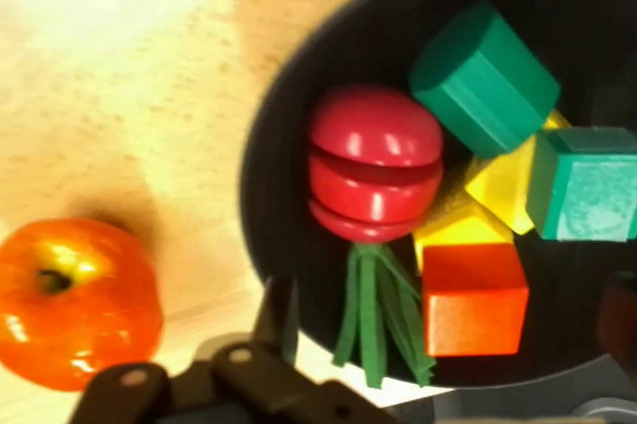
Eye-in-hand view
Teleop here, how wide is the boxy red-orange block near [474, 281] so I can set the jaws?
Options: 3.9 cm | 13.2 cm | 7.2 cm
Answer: 3.9 cm
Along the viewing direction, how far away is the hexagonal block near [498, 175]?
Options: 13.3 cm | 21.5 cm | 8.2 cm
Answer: 21.5 cm
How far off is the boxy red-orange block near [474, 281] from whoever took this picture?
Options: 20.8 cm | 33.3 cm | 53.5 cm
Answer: 20.8 cm
